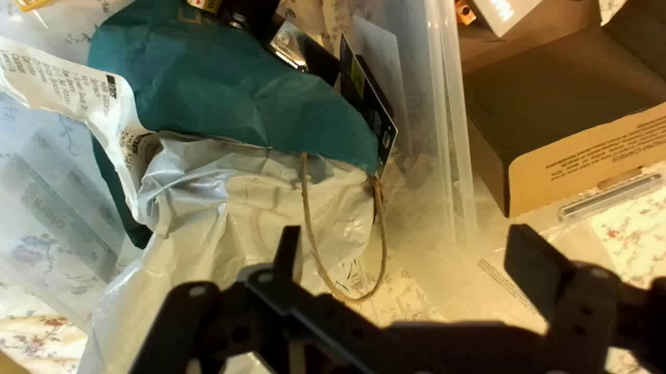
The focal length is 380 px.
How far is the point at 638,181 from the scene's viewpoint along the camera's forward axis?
45.9cm

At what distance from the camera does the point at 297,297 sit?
10.1 centimetres

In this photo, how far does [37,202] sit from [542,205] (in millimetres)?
536

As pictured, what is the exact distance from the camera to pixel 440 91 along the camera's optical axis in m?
0.329

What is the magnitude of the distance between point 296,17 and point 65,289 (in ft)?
1.306

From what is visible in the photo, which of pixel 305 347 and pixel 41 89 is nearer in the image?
pixel 305 347

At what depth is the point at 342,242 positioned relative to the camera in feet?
0.996

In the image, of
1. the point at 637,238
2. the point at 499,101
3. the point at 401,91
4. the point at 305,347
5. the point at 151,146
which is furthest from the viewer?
the point at 637,238

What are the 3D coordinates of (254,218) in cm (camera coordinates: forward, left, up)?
(25.1, 5.3, -2.0)

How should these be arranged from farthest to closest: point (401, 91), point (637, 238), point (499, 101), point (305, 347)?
1. point (637, 238)
2. point (499, 101)
3. point (401, 91)
4. point (305, 347)

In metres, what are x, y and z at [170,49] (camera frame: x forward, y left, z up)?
(0.299, 0.129, 0.109)

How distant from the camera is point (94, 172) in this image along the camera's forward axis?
456 mm

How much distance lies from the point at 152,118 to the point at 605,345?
28.1 cm

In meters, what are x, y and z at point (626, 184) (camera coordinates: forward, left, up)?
(0.459, -0.349, 0.005)

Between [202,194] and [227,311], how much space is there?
0.141 metres

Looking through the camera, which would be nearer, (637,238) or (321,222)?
(321,222)

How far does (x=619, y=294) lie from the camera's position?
10.9cm

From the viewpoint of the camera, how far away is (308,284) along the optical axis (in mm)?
279

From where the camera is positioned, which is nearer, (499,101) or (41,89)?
(41,89)

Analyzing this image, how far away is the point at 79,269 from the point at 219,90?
25.7cm

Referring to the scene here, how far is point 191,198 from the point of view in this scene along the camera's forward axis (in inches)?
9.19

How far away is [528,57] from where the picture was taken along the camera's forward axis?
0.571m

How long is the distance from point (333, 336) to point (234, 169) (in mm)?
179
